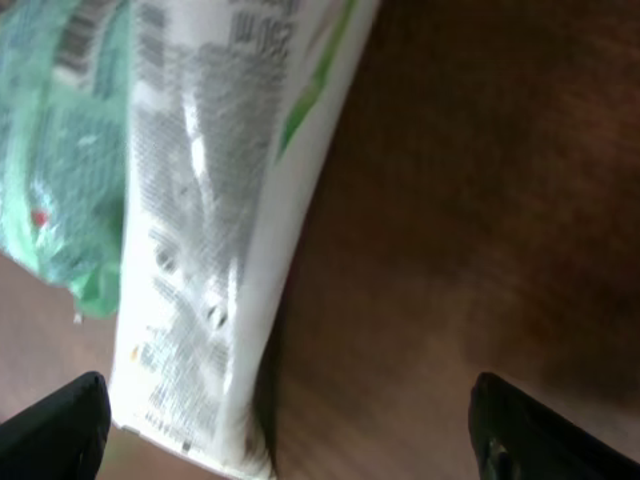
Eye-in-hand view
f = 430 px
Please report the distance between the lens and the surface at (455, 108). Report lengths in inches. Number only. 3.9
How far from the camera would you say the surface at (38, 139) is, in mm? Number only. 125
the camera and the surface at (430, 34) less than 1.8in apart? no
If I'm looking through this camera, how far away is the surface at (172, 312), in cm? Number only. 11.9
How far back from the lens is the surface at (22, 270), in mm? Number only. 273
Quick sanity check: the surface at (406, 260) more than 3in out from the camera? yes
